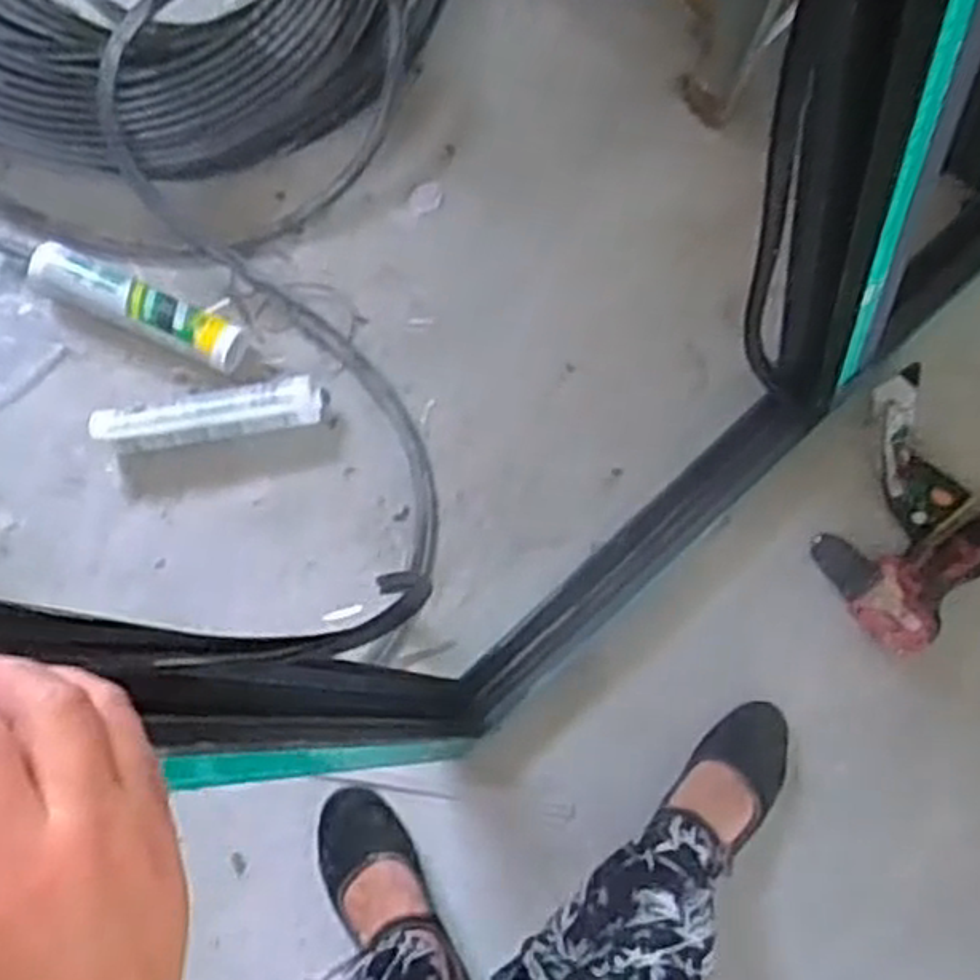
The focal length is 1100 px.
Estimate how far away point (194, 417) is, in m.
1.099
